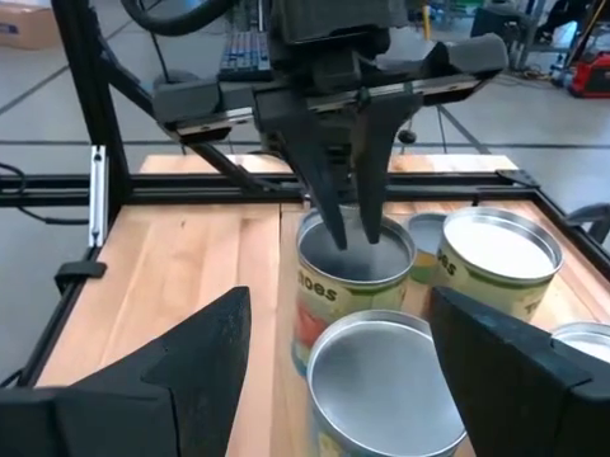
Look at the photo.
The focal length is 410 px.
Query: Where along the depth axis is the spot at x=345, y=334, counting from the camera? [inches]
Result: 7.2
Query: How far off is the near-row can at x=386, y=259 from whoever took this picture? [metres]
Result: 0.231
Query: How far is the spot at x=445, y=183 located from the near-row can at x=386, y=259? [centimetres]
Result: 59.3
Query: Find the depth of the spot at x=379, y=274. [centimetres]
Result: 22.1
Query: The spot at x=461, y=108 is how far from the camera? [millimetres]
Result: 3601
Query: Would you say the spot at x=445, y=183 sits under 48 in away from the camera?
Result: Yep.
